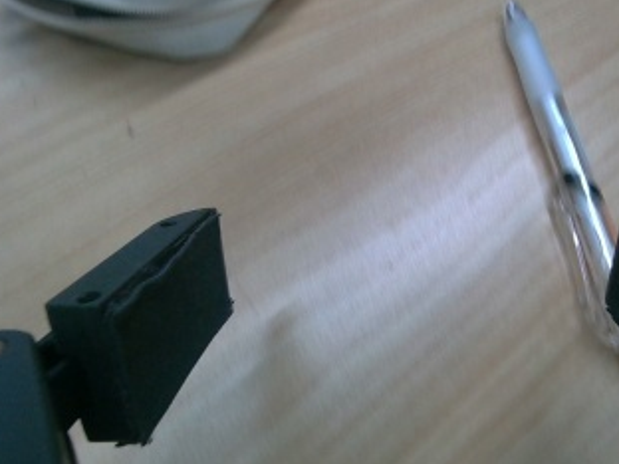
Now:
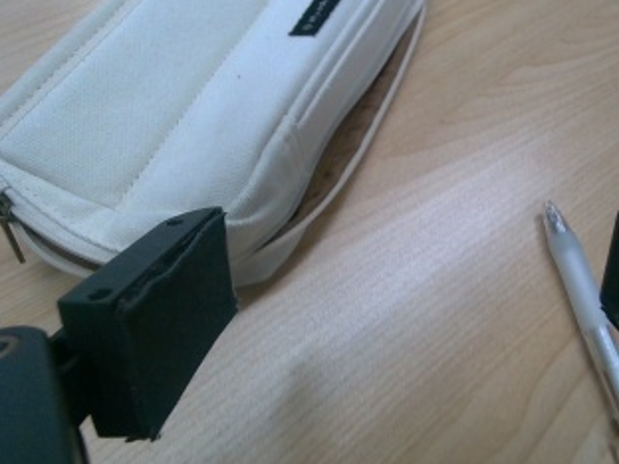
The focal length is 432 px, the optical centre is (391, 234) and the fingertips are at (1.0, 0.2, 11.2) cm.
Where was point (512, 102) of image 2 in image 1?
out of view
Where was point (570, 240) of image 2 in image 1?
[525, 25]
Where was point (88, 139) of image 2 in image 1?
out of view
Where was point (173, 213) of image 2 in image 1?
out of view
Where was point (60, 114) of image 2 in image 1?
out of view
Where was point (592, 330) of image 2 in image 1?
[540, 101]
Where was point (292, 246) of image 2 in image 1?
[246, 19]
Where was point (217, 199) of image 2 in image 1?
out of view
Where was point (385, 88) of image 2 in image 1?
out of view
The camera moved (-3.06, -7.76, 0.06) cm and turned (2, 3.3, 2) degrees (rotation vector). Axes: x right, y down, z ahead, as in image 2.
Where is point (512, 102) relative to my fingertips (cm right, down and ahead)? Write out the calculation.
Match in image 1: out of view, so can't triangulate
Estimated depth: about 21.1 cm
Right of the camera = (x - centre x) * depth / focal length = (512 - 391) * 21.1 / 432 = 5.9 cm
Down from the camera = (y - centre y) * depth / focal length = (102 - 234) * 21.1 / 432 = -6.4 cm
Offset = (right, down, depth) - fingertips = (5.9, -6.4, 21.1) - (1.0, 0.2, 11.2) = (4.9, -6.6, 9.9) cm
Between the fingers? no
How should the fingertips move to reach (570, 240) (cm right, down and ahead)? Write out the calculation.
Match in image 1: (525, 25)
Lens distortion: small
Without the rotation = (525, 25) rotated by (-2, -3.3, -2) degrees = (489, 42)
Disparity in y = 42 - 240 = -198 px
Pixels from centre = 42 - 234 = -192 px
Depth = (focal length * move down - pixels from centre * move ahead) / disparity = (432 * (-7.76) - (-192) * 0.06) / (-198) = (-3352.32 - (-11.52)) / (-198) = -3340.8 / (-198) = 16.9 cm
Right of the camera = (x - centre x) * depth / focal length = (570 - 391) * 16.9 / 432 = 7.0 cm
Down from the camera = (y - centre y) * depth / focal length = (240 - 234) * 16.9 / 432 = 0.2 cm
Offset = (right, down, depth) - fingertips = (7.0, 0.2, 16.9) - (1.0, 0.2, 11.2) = (6.0, 0.0, 5.7) cm
Between the fingers? no
